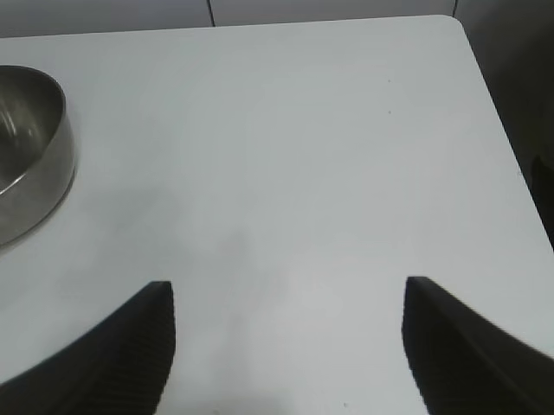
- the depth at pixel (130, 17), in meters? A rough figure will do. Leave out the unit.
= 0.64
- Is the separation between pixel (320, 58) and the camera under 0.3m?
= no
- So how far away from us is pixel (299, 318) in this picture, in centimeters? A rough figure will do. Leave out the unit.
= 34
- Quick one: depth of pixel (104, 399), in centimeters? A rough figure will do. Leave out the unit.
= 8
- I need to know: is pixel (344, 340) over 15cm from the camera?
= yes
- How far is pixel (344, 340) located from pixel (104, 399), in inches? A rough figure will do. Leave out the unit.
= 11
